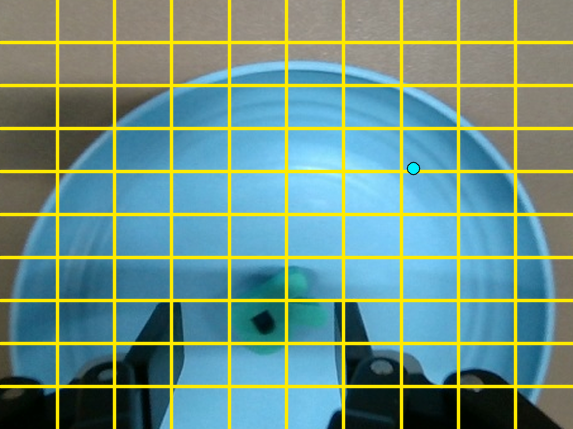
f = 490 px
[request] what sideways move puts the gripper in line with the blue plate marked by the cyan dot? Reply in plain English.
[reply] Around 5.9 cm right.
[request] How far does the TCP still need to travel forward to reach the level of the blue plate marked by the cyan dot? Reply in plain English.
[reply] Close to 2.9 cm.
